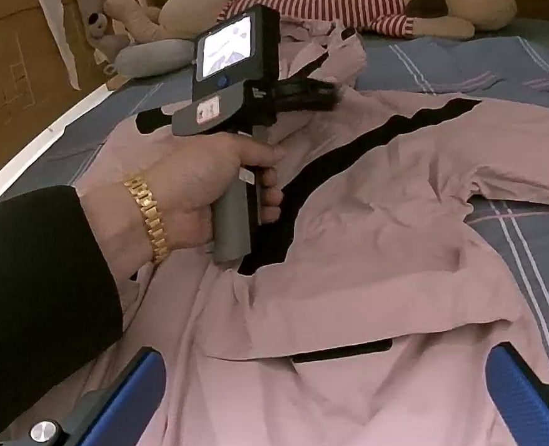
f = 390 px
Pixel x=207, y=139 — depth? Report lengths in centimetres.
26.4 centimetres
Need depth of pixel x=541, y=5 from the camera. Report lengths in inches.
37.4 inches
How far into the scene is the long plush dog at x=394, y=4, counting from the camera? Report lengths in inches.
33.9 inches
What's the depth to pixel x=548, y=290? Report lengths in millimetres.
241 millimetres
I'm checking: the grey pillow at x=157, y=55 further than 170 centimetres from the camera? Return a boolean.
false
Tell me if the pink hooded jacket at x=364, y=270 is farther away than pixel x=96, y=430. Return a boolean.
true
